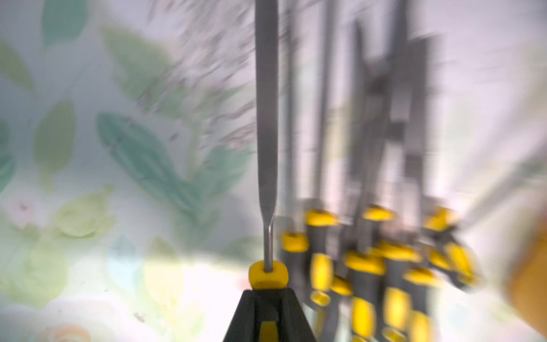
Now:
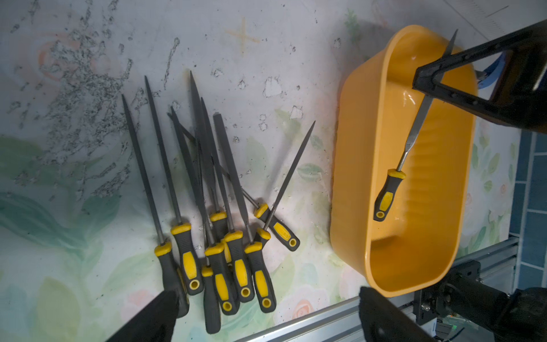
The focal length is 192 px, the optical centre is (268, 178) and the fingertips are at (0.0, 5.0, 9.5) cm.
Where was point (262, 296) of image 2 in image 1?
out of view
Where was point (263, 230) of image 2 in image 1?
[435, 252]
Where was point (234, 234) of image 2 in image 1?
[399, 249]
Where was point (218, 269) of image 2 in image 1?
[361, 291]
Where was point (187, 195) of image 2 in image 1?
[337, 170]
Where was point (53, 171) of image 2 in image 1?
[180, 97]
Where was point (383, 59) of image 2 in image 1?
out of view
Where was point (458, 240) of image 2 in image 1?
out of view
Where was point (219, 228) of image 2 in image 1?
[369, 231]
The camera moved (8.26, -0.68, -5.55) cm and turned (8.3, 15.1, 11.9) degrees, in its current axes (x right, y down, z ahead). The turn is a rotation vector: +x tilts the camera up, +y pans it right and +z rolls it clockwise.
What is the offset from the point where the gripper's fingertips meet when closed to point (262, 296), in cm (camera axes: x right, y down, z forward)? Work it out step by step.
Match in image 1: out of view, so can't triangulate
Depth by eye ≈ 17.7 cm
Right of the camera ≈ -0.6 cm
Down from the camera ≈ 10.2 cm
From the fingertips = (right, down, depth) - fingertips = (-0.6, 10.2, 17.7) - (0.0, 5.0, 9.5) = (-0.6, 5.2, 8.2) cm
Between the fingers? no
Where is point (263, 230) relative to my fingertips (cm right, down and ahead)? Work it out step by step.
Match in image 1: (435, 252)
Lens distortion: small
Without the rotation = (435, 252) rotated by (-8.3, -15.1, -11.9) degrees = (379, 242)
Shift in x = 379 - 263 = 116 px
Pixels from centre = 379 - 268 = 111 px
Depth = (focal length * move right - pixels from centre * move ahead) / shift = (192 * 8.26 - 111 * (-5.55)) / 116 = (1585.92 - (-616.05)) / 116 = 2201.97 / 116 = 19.0 cm
Right of the camera ≈ -0.5 cm
Down from the camera ≈ 4.9 cm
From the fingertips = (right, down, depth) - fingertips = (-0.5, 4.9, 19.0) - (0.0, 5.0, 9.5) = (-0.5, -0.1, 9.5) cm
Between the fingers? no
